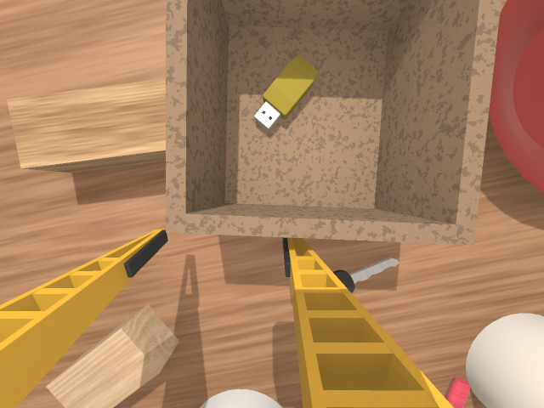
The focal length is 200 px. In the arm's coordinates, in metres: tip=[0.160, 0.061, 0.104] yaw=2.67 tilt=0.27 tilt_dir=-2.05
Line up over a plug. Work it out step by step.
Plug: at (286, 92)
Spot straight below the gripper: (235, 224)
Offset right in the picture ≈ 0.035 m
Offset up in the picture ≈ 0.082 m
Picture right, in the arm's axes = (cos(yaw), sin(yaw)) = (cos(2.67), sin(2.67)) = (-0.891, 0.454)
Picture up, in the arm's axes = (-sin(yaw), cos(yaw)) = (-0.454, -0.891)
Move = offset right × picture right + offset up × picture up = 0.035 × (-0.891, 0.454) + 0.082 × (-0.454, -0.891) = (-0.068, -0.057) m
Target = tip + move = (0.160, 0.061) + (-0.068, -0.057) = (0.092, 0.004) m
Length of the move = √((-0.068)² + (-0.057)²) = 0.089 m
Already lined up (within 0.02 m)? 0.089 ≥ 0.02, so no
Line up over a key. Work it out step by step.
Key: at (364, 273)
Spot straight below the gripper: (235, 224)
Offset right in the picture ≈ 0.087 m
Offset up in the picture ≈ -0.033 m
Picture right, in the arm's axes = (cos(yaw), sin(yaw)) = (cos(2.67), sin(2.67)) = (-0.891, 0.454)
Picture up, in the arm's axes = (-sin(yaw), cos(yaw)) = (-0.454, -0.891)
Move = offset right × picture right + offset up × picture up = 0.087 × (-0.891, 0.454) + (-0.033) × (-0.454, -0.891) = (-0.063, 0.069) m
Target = tip + move = (0.160, 0.061) + (-0.063, 0.069) = (0.097, 0.130) m
Length of the move = √((-0.063)² + 0.069²) = 0.093 m
Already lined up (within 0.02 m)? 0.093 ≥ 0.02, so no
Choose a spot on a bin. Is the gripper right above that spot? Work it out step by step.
Bin: at (346, 132)
Spot straight below the gripper: (235, 224)
Offset right in the picture ≈ 0.073 m
Offset up in the picture ≈ 0.061 m
Picture right, in the arm's axes = (cos(yaw), sin(yaw)) = (cos(2.67), sin(2.67)) = (-0.891, 0.454)
Picture up, in the arm's axes = (-sin(yaw), cos(yaw)) = (-0.454, -0.891)
Move = offset right × picture right + offset up × picture up = 0.073 × (-0.891, 0.454) + 0.061 × (-0.454, -0.891) = (-0.093, -0.021) m
Target = tip + move = (0.160, 0.061) + (-0.093, -0.021) = (0.067, 0.040) m
Length of the move = √((-0.093)² + (-0.021)²) = 0.095 m
Lined up (within 0.02 m)? 0.095 ≥ 0.02, so no
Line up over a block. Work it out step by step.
Block: at (91, 127)
Spot straight below the gripper: (235, 224)
Offset right in the picture ≈ -0.069 m
Offset up in the picture ≈ 0.057 m
Picture right, in the arm's axes = (cos(yaw), sin(yaw)) = (cos(2.67), sin(2.67)) = (-0.891, 0.454)
Picture up, in the arm's axes = (-sin(yaw), cos(yaw)) = (-0.454, -0.891)
Move = offset right × picture right + offset up × picture up = -0.069 × (-0.891, 0.454) + 0.057 × (-0.454, -0.891) = (0.036, -0.082) m
Target = tip + move = (0.160, 0.061) + (0.036, -0.082) = (0.196, -0.021) m
Length of the move = √(0.036² + (-0.082)²) = 0.090 m
Already lined up (within 0.02 m)? 0.090 ≥ 0.02, so no
